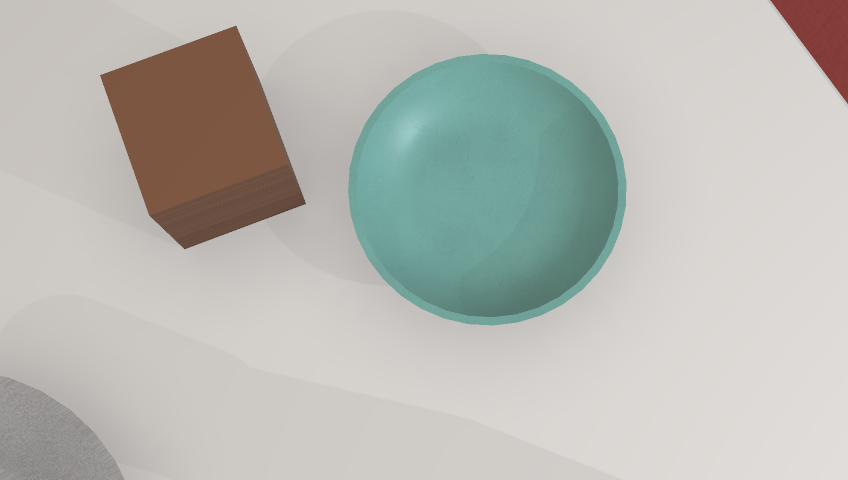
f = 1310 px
the point at (370, 135) distance to camera - 48.3 cm
the point at (367, 105) distance to camera - 50.4 cm
the block at (202, 139) distance to camera - 43.8 cm
the bowl at (487, 189) distance to camera - 49.4 cm
